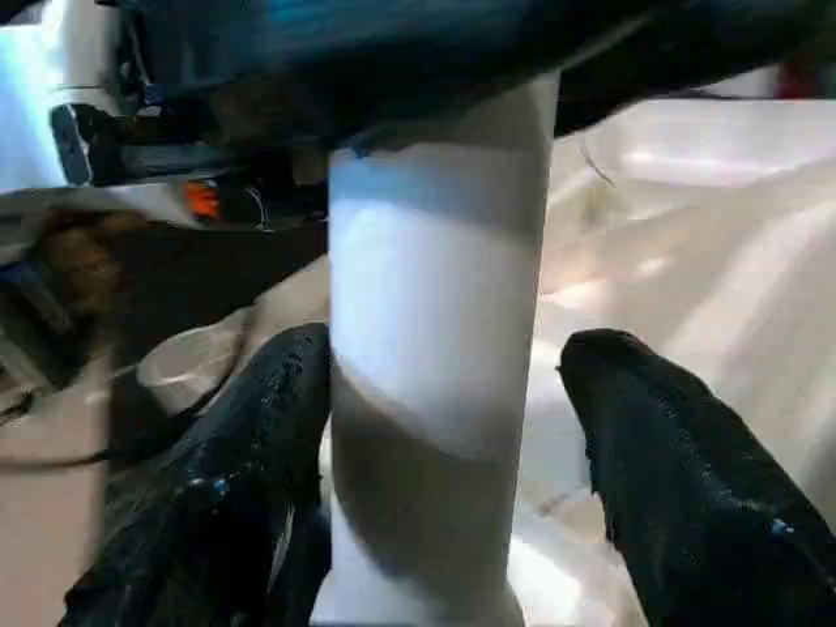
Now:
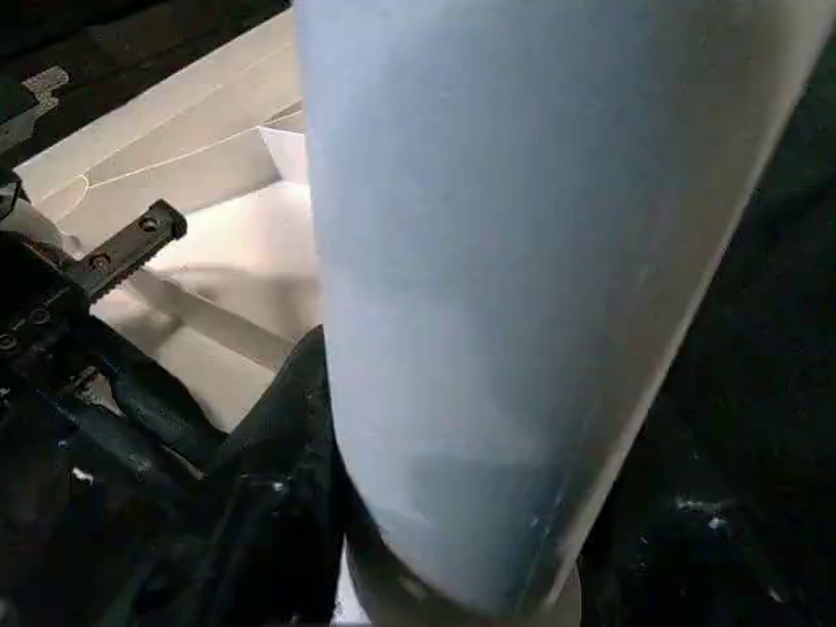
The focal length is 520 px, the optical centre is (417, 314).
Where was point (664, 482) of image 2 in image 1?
on the gripper
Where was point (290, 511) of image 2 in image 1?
on the gripper
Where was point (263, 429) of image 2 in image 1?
on the gripper
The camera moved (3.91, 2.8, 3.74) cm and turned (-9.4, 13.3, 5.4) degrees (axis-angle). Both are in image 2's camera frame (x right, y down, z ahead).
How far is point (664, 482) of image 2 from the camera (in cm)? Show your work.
Same point in image 1: it moves with the camera, so can't triangulate
Depth ≈ 6.5 cm
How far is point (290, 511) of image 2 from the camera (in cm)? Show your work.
Same point in image 1: it moves with the camera, so can't triangulate
Depth ≈ 6.3 cm
